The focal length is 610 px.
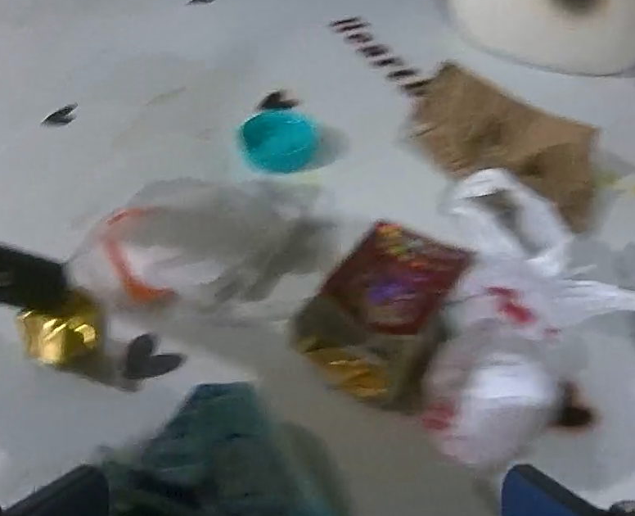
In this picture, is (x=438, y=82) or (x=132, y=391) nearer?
(x=132, y=391)

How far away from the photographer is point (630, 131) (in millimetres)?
394

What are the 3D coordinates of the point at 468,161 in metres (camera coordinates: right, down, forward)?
(0.086, -0.056, 0.339)

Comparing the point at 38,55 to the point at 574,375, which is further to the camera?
the point at 38,55

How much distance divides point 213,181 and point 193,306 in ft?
0.314

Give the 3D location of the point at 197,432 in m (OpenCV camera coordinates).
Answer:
(-0.040, 0.057, 0.194)

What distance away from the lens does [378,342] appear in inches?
9.94

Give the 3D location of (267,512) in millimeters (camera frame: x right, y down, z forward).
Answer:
(-17, 84, 191)

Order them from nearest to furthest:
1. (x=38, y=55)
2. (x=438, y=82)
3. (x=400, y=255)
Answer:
(x=400, y=255)
(x=438, y=82)
(x=38, y=55)

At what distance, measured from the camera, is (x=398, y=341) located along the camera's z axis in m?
0.251

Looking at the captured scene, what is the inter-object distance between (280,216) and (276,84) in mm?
158

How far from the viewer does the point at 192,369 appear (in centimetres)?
27.1

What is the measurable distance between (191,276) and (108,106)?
0.212 metres

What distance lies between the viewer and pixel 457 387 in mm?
191

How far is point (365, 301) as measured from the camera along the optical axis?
0.265 meters

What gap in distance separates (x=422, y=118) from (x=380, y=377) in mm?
168

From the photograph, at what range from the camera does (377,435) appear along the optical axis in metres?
0.245

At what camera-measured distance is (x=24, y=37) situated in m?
0.549

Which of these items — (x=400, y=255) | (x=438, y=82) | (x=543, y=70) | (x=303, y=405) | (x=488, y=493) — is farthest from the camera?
(x=543, y=70)

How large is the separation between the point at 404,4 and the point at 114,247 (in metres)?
0.375

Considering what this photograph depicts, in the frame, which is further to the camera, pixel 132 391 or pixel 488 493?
pixel 132 391

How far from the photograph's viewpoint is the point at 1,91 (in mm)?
473

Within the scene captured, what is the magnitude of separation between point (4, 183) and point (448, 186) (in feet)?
0.955
